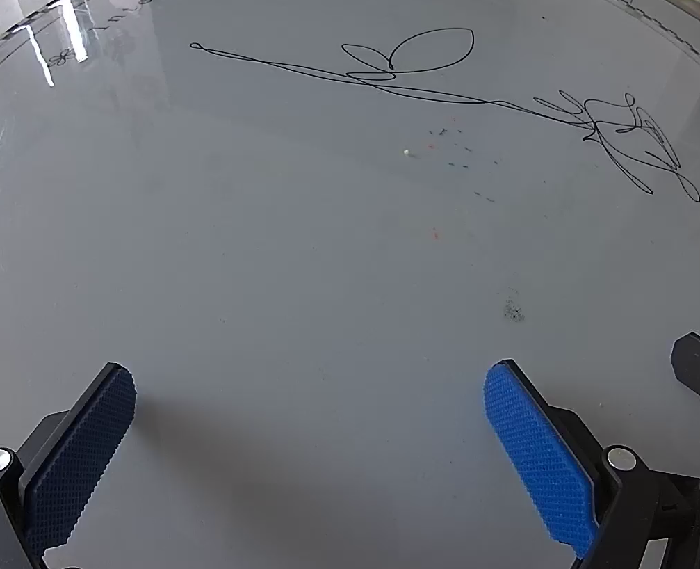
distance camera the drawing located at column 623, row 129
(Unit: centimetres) It's 20 centimetres away.
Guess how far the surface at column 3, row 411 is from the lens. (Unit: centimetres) 10 centimetres.
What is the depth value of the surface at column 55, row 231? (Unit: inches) Estimated at 5 inches.
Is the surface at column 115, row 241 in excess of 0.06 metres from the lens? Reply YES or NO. YES
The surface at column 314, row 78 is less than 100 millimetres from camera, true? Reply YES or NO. NO
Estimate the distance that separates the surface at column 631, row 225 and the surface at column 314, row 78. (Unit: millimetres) My estimate is 165 millimetres.
